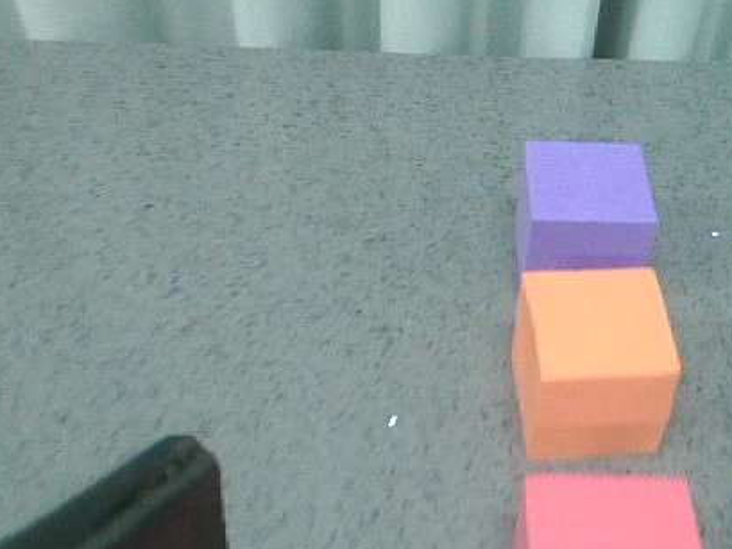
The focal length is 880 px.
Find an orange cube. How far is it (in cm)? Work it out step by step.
Pixel: (595, 349)
Endpoints: (590, 270), (602, 453)
Size in the image = sqrt((602 - 590)^2 + (453 - 270)^2) = 183 px
Actual size ≈ 8.0 cm
Depth = focal length * actual size / size in the image = 880 * 8.0 / 183 = 38.5 cm
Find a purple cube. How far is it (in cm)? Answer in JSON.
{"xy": [587, 211], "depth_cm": 41.1}
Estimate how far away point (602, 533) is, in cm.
29.8
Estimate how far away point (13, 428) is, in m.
0.380
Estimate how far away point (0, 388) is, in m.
0.393
